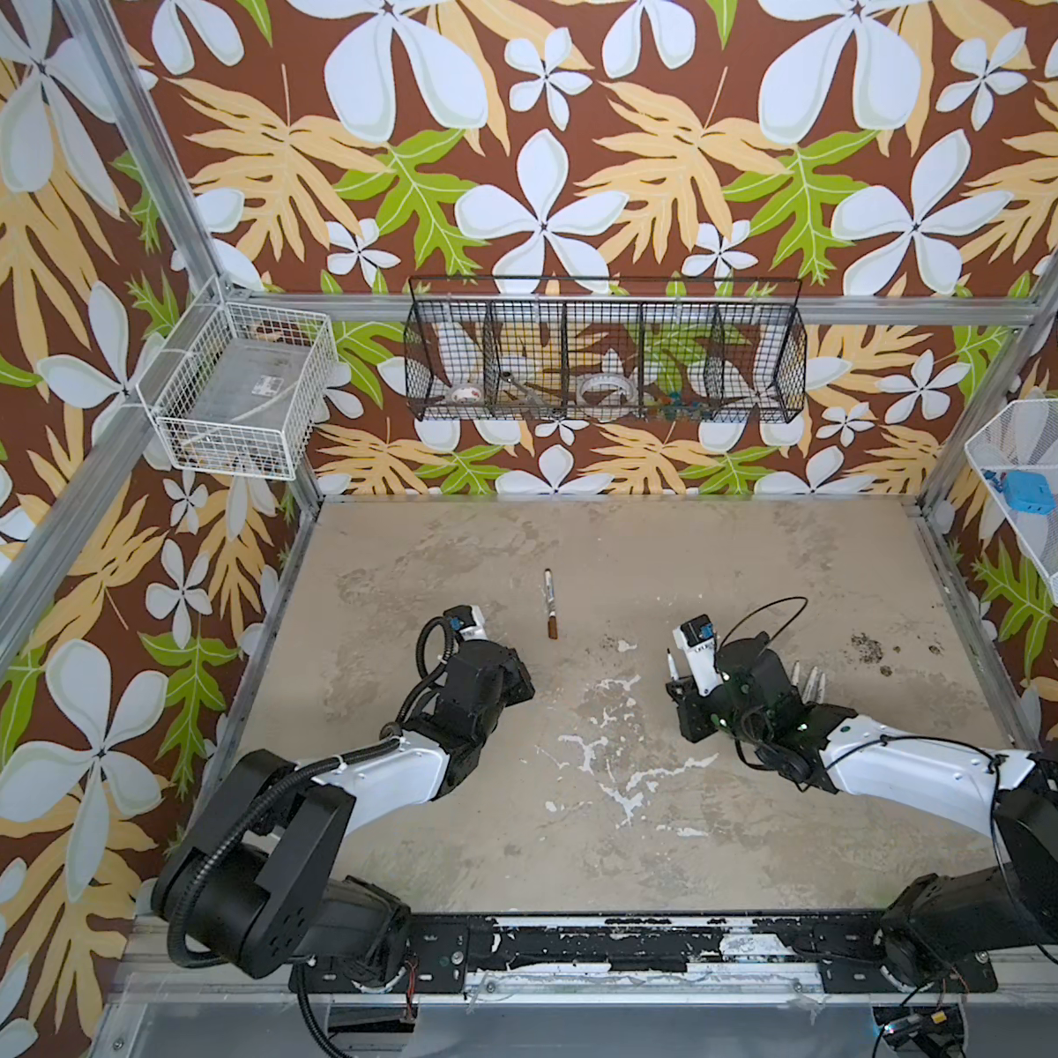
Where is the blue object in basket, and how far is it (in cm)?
(1027, 491), 87.3 cm
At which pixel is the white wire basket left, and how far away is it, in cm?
(242, 391), 86.9 cm
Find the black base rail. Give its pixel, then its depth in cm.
(758, 954), 76.7 cm
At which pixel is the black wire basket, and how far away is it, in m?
(567, 347), 0.983 m
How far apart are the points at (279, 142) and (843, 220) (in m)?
0.726
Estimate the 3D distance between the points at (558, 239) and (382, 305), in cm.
27.4
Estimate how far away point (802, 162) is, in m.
0.807
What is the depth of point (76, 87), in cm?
68.9
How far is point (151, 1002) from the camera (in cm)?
73.0
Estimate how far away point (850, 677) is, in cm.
99.6
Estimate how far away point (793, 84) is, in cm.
74.0
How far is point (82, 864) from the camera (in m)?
0.692
